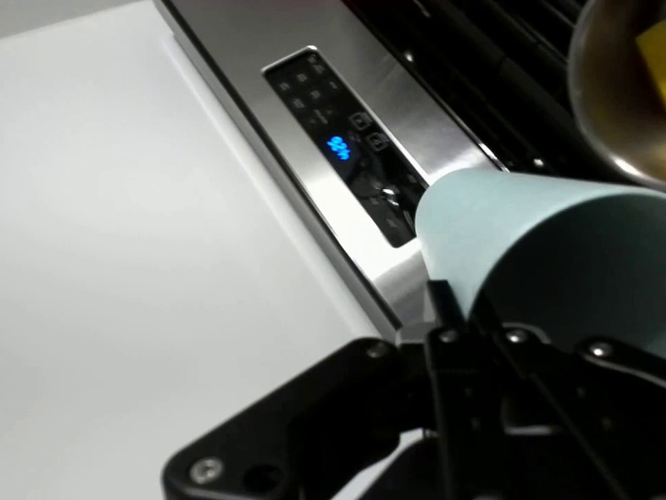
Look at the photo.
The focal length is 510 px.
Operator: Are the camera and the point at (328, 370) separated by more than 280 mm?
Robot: no
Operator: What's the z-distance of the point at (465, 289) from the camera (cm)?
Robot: 14.8
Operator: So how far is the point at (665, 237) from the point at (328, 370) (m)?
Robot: 0.127
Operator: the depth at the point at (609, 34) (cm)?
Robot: 34.8
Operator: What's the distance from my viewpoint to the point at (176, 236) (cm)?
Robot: 64.7
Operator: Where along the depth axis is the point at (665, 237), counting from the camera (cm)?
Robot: 16.4
